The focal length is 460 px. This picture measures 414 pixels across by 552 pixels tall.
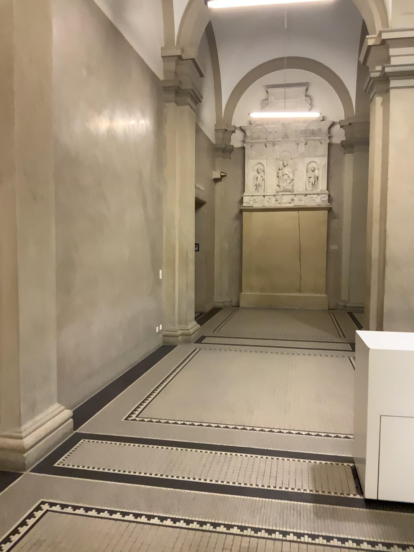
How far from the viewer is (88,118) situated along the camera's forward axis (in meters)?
4.81

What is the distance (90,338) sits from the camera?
16.0 feet

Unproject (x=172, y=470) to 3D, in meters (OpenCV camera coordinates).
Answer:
(-0.24, 1.45, 3.34)

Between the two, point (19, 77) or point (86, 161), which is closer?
point (19, 77)

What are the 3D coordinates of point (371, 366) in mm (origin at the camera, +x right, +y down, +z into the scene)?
(1029, 603, 2877)

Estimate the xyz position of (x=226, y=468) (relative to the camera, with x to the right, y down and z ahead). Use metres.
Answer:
(0.15, 1.45, 3.37)

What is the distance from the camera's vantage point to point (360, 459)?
348cm

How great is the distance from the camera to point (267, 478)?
10.6 ft

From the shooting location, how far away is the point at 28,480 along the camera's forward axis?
315cm

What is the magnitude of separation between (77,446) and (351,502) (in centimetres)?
210

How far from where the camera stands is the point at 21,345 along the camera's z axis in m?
3.43

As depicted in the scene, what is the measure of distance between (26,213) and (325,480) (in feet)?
9.37

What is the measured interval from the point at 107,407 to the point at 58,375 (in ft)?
2.17

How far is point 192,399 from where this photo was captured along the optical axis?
4816 millimetres

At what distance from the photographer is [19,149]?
3342 mm

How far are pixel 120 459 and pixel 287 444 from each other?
134 cm

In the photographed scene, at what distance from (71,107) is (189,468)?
3.43 metres

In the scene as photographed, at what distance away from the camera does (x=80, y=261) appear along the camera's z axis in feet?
15.0

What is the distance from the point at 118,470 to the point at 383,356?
201cm
